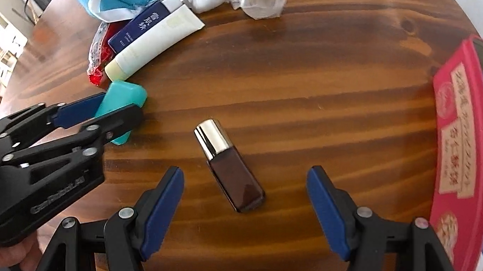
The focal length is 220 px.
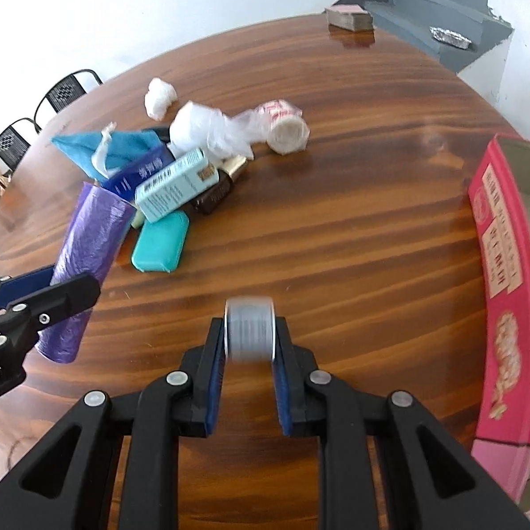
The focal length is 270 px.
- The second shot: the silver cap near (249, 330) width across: 2.1 centimeters.
